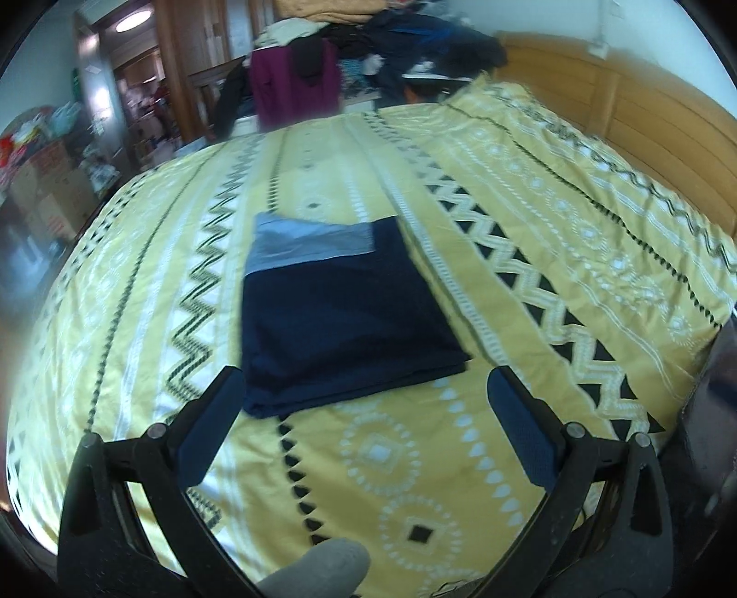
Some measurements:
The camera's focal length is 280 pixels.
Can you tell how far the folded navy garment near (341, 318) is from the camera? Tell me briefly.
Roughly 34.3 cm from the viewpoint.
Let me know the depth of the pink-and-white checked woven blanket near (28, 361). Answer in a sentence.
No pink-and-white checked woven blanket in view, so I can't say.
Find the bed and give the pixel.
(529, 284)
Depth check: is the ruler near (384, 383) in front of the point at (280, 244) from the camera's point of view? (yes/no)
I'd need a view that shows the ruler, and this one doesn't.
